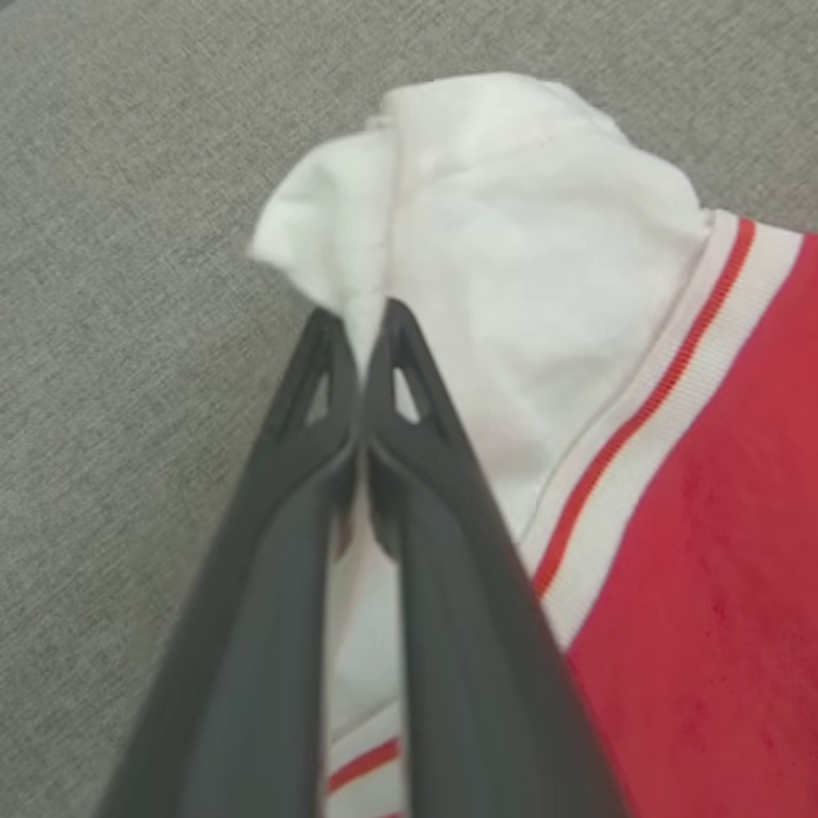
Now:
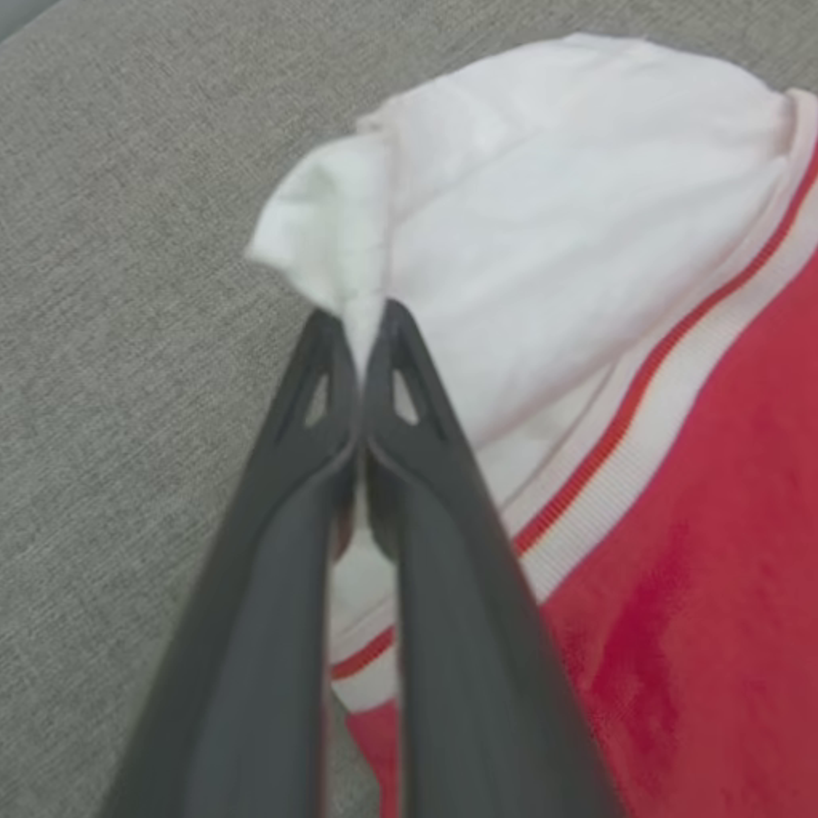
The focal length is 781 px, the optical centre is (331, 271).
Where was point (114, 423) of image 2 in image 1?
[36, 554]
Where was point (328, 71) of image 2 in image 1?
[257, 155]
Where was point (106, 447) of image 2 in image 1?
[29, 580]
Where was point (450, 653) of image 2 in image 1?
on the gripper
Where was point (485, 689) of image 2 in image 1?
on the gripper
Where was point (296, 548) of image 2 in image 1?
on the gripper
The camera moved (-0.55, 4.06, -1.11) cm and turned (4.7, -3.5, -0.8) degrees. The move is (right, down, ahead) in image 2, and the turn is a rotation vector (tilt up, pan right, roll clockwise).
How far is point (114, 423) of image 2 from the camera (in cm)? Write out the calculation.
Match in image 1: (36, 554)
Lens distortion: small
With the camera's turn undone = (36, 554) rotated by (-4.7, 3.5, 0.8) degrees = (76, 618)
Disparity in y = 618 - 423 = 195 px
Pixels from centre = 618 - 271 = 347 px
Depth = (focal length * move down - pixels from centre * move ahead) / disparity = (781 * 4.06 - 347 * (-1.11)) / 195 = (3170.86 - (-385.17)) / 195 = 3556.03 / 195 = 18.2 cm
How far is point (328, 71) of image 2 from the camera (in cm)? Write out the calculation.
Match in image 1: (257, 155)
Lens distortion: small
With the camera's turn undone = (257, 155) rotated by (-4.7, 3.5, 0.8) degrees = (307, 219)
Disparity in y = 219 - 71 = 148 px
Pixels from centre = 219 - 271 = -52 px
Depth = (focal length * move down - pixels from centre * move ahead) / disparity = (781 * 4.06 - (-52) * (-1.11)) / 148 = (3170.86 - 57.72) / 148 = 3113.14 / 148 = 21.0 cm
